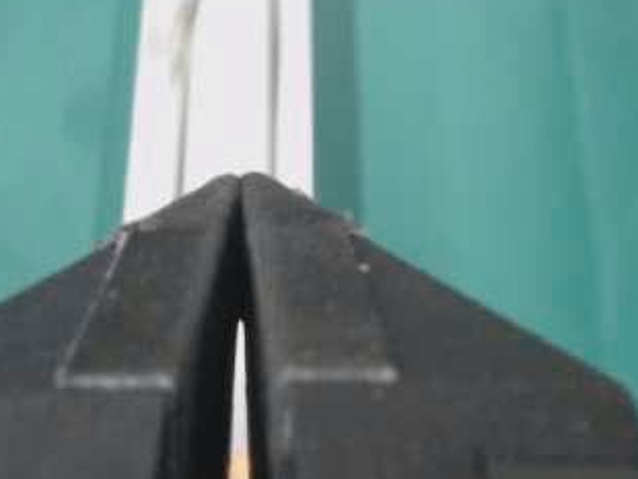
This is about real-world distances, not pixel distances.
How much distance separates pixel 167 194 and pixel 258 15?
0.273 ft

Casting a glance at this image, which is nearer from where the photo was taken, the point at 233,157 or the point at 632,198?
the point at 233,157

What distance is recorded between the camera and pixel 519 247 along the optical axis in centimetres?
45.9

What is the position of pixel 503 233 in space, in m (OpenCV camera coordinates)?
(0.063, -0.002, 0.460)

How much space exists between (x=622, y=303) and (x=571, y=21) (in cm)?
12.3

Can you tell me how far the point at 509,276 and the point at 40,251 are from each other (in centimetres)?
15.5

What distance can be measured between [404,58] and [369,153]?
0.047m

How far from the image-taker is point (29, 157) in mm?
437

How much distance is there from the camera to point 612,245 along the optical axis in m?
0.466

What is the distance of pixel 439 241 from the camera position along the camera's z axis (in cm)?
45.4

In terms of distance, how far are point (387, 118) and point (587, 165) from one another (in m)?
0.074

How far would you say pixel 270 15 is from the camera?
45.9 cm

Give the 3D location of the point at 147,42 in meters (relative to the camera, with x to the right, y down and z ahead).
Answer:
(-0.057, -0.065, 0.438)

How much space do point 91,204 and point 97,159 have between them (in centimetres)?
1.8

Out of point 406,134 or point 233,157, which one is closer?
point 233,157

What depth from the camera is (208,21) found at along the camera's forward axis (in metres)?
0.452

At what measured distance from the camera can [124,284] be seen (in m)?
0.105

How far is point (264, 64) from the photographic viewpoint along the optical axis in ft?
1.460

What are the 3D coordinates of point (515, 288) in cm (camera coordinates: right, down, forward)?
(6.5, 1.6, 45.0)

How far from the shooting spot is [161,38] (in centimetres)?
44.1
